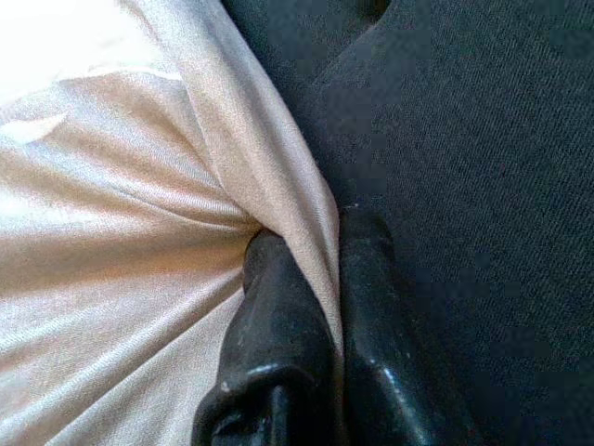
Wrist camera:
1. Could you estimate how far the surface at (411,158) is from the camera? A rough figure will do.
approx. 11cm
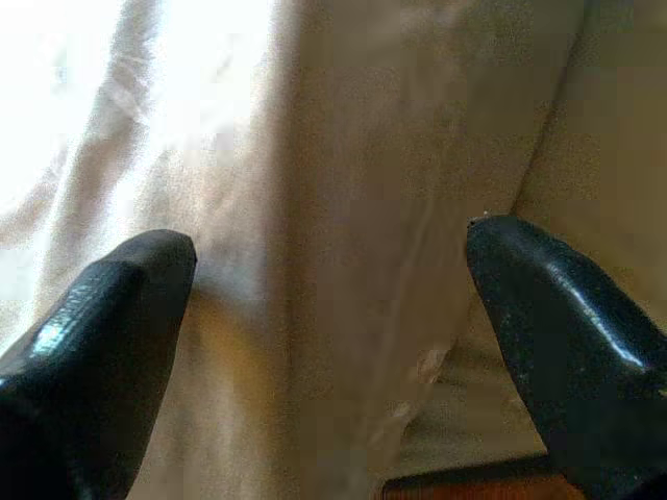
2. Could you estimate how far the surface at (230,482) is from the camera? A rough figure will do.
approx. 10cm
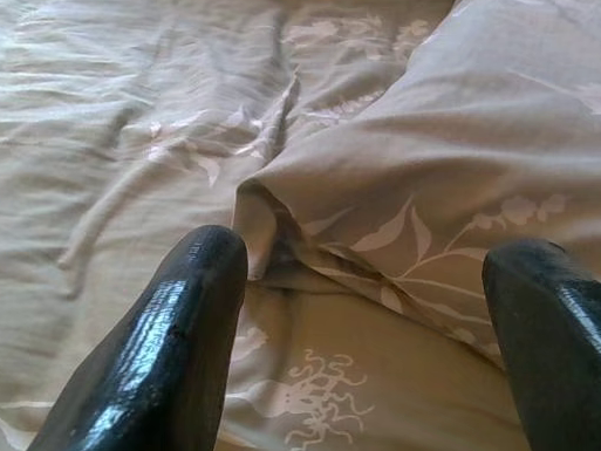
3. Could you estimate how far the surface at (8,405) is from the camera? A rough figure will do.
approx. 28cm
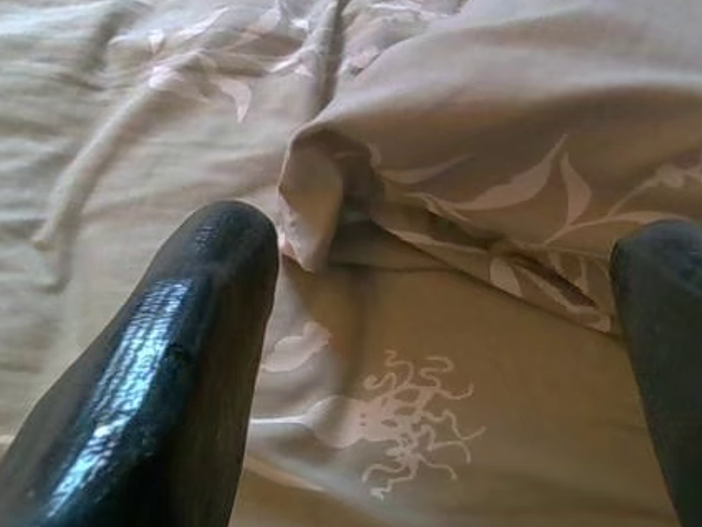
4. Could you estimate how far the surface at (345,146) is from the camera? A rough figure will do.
approx. 29cm
